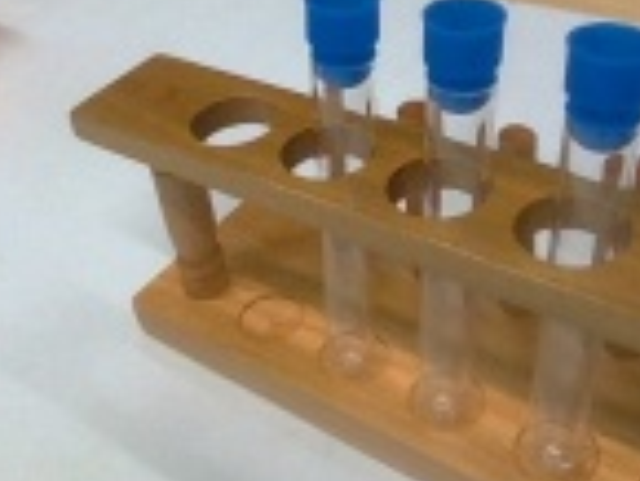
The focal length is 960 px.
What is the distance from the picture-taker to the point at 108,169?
38.1 cm

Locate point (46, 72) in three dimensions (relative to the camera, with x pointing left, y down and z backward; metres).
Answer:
(0.131, -0.080, -0.451)

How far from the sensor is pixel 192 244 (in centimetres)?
28.1

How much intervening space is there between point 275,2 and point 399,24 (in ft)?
0.23

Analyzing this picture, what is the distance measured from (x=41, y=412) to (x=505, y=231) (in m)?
0.16

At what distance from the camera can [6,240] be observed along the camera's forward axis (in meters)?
0.35

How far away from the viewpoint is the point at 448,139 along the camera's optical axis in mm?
196

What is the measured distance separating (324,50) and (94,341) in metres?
0.15

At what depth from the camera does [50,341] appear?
1.023 feet

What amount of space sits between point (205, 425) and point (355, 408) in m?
0.05

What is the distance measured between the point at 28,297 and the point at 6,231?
0.04 m

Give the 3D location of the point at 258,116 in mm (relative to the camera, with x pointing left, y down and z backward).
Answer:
(16, -32, -247)

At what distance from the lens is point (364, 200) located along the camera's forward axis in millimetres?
207

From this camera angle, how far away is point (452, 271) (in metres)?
0.20

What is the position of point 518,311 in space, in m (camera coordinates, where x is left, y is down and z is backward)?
(-0.054, 0.019, -0.268)

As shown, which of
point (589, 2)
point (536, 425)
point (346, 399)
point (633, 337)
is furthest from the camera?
point (589, 2)

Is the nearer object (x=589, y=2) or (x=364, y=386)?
(x=364, y=386)

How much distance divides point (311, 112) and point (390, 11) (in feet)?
0.76

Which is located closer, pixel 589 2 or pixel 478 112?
pixel 478 112

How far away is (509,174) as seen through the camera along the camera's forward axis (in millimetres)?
206

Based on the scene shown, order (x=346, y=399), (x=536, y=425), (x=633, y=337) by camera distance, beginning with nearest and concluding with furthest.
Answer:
(x=633, y=337), (x=536, y=425), (x=346, y=399)

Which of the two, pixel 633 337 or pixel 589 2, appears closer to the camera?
pixel 633 337

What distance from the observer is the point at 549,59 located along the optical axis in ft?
1.30
